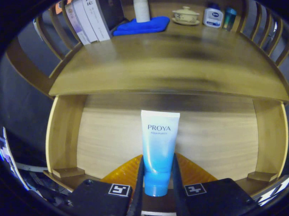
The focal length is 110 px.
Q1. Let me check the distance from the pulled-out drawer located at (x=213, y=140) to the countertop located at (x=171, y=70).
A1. Approx. 18.8 cm.

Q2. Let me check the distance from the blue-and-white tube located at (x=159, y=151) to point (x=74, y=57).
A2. Approx. 31.2 cm.

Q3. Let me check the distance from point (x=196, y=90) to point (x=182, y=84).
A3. Approx. 2.0 cm.

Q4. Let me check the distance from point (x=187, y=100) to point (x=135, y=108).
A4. Approx. 12.5 cm.

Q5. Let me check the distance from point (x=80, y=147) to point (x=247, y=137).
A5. Approx. 42.9 cm.

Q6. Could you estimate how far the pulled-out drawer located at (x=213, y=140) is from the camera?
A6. Approx. 20.1 cm.

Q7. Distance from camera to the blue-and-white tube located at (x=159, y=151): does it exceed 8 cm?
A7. Yep.

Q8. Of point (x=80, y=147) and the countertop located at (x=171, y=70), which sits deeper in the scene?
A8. Point (x=80, y=147).

